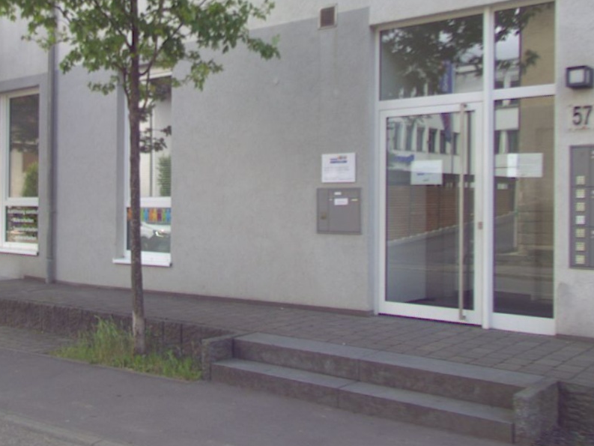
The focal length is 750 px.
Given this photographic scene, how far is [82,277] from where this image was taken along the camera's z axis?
10.6 metres

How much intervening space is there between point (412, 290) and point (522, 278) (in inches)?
79.7

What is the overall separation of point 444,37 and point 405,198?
197 cm

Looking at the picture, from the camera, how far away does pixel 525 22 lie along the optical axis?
9.87 m

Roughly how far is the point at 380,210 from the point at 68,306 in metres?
3.77

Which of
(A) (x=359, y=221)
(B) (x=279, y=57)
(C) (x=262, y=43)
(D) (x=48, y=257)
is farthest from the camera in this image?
(D) (x=48, y=257)

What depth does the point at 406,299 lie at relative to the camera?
344 inches

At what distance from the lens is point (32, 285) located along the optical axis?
35.3 feet

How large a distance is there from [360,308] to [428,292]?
4.45ft

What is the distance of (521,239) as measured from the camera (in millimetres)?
10140

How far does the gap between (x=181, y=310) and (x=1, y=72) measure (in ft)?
19.6

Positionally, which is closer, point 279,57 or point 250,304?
point 279,57

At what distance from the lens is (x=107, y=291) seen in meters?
10.1

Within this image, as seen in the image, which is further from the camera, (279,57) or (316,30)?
(316,30)

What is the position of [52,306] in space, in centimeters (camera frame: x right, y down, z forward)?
(-293, 99, 869)

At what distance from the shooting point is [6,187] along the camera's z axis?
38.9 ft

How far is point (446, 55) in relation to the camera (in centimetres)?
959

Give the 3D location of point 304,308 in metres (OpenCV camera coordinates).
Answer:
(0.06, 0.92, 8.50)

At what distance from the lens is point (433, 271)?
941cm

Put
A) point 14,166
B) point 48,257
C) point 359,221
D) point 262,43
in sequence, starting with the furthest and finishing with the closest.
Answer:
point 14,166
point 48,257
point 262,43
point 359,221

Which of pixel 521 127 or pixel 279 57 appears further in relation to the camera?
pixel 521 127

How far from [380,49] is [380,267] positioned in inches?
87.2

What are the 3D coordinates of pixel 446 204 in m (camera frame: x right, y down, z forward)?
(1.86, -0.24, 10.09)
